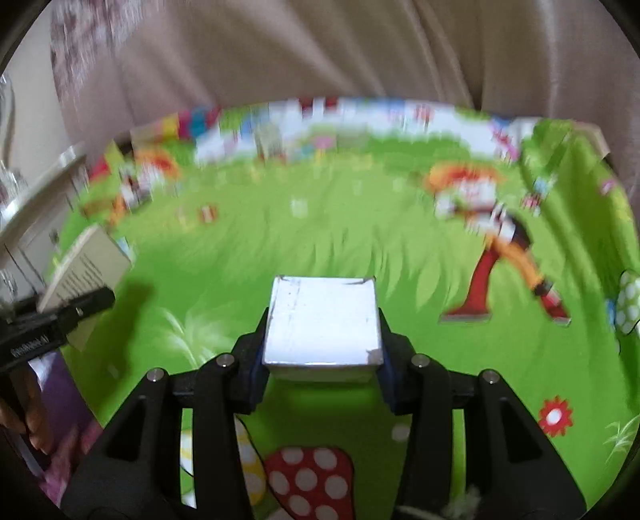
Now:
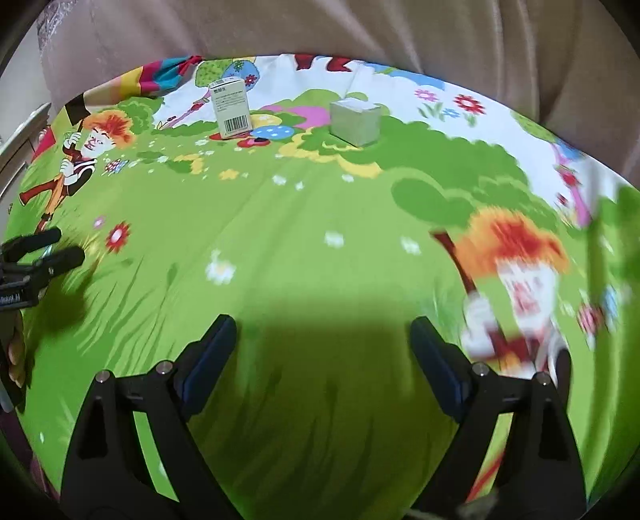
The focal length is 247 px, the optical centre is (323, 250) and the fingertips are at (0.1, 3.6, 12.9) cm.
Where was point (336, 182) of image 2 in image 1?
[350, 172]
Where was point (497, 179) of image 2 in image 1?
[447, 149]
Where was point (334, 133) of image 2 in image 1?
[341, 147]
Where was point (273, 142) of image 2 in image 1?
[304, 158]
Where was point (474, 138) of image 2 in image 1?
[430, 130]
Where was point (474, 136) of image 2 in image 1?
[429, 129]
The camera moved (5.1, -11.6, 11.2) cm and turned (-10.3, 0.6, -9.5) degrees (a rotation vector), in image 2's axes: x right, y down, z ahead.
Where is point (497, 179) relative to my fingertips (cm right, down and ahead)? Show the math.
Match in image 1: (447, 149)
Lens distortion: too large to triangulate
Depth by eye ≈ 19.4 cm
Right of the camera ≈ 17.3 cm
Down from the camera ≈ -7.1 cm
Offset = (right, down, depth) - fingertips = (17.3, -7.1, 19.4) - (0.1, 3.6, 12.9) = (17.2, -10.7, 6.5) cm
Between the fingers? no
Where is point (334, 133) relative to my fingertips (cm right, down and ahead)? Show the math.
Match in image 1: (341, 147)
Lens distortion: too large to triangulate
Depth by eye ≈ 24.5 cm
Right of the camera ≈ 1.1 cm
Down from the camera ≈ -12.6 cm
Offset = (right, down, depth) - fingertips = (1.1, -12.6, 24.5) - (0.1, 3.6, 12.9) = (1.0, -16.2, 11.6) cm
Between the fingers? no
